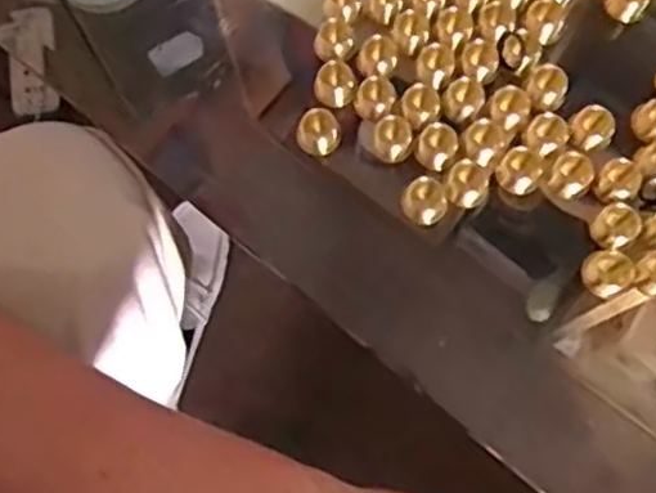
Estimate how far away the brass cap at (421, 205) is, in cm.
37.5
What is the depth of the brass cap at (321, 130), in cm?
38.7
